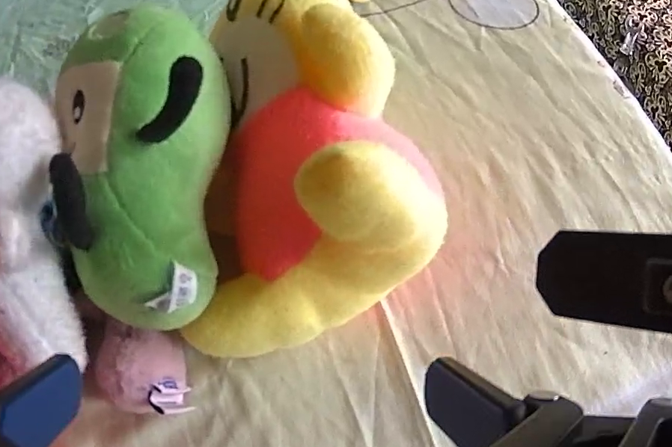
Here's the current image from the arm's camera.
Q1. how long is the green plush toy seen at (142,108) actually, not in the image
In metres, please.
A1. 0.124

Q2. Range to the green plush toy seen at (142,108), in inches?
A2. 7.7

